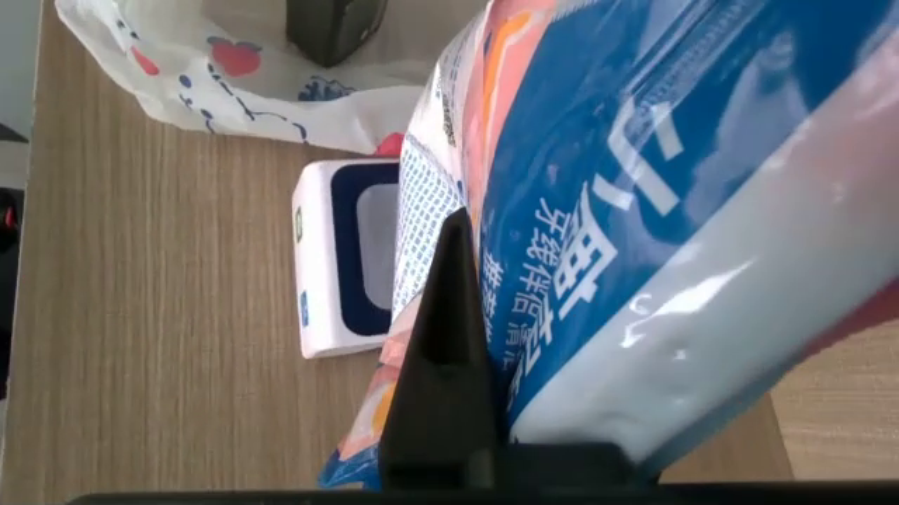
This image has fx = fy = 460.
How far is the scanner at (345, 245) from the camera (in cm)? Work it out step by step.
Real size ≈ 9.2 cm
Edge pixels: (345, 160), (345, 354)
Size in the image = 354 - 160 = 194 px
Distance from the camera = focal length * real size / size in the image = 460 * 9.2 / 194 = 21.8 cm
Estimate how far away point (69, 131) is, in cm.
23.9
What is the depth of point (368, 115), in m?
0.22
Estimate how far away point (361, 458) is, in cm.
9.2
